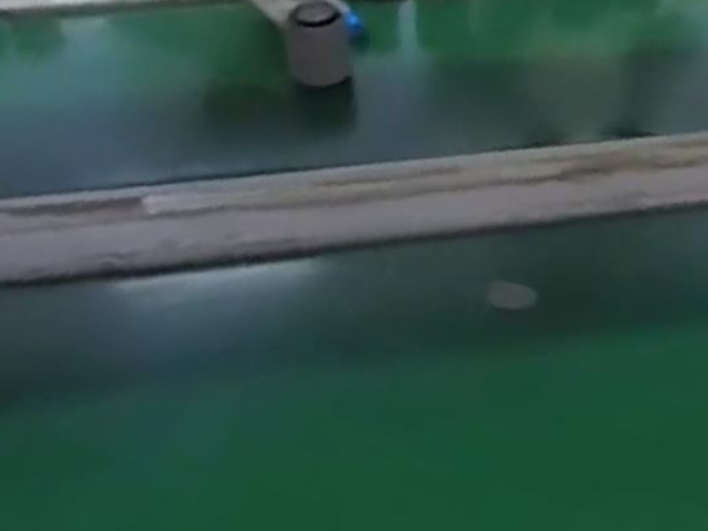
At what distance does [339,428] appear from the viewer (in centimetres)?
75.9

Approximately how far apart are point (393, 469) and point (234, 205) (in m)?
0.290

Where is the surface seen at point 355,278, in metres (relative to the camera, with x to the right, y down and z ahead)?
(0.003, 0.013, 0.746)

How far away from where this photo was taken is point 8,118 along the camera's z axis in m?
1.166

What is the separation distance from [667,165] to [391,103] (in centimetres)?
39.6

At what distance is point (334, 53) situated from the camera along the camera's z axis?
0.794 metres

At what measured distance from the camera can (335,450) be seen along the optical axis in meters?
0.758

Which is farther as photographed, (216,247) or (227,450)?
(227,450)

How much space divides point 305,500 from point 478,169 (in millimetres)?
331

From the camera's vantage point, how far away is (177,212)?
2.119 ft

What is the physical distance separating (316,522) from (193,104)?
2.500 ft

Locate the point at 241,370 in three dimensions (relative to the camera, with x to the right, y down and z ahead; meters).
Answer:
(-0.095, 0.092, 0.725)

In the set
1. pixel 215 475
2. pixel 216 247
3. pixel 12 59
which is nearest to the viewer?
pixel 216 247

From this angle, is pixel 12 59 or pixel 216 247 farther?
pixel 12 59

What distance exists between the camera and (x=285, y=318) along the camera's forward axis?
735 millimetres

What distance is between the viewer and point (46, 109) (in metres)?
1.195

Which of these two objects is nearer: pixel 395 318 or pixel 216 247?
pixel 216 247

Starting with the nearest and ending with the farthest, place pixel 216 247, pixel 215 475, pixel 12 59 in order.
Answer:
pixel 216 247
pixel 215 475
pixel 12 59

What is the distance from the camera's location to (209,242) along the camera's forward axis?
0.641 m

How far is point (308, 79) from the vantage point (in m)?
0.810

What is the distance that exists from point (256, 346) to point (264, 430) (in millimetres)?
75

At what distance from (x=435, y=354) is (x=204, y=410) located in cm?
21.2

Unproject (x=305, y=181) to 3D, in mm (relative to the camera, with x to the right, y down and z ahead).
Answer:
(-35, -61, 656)
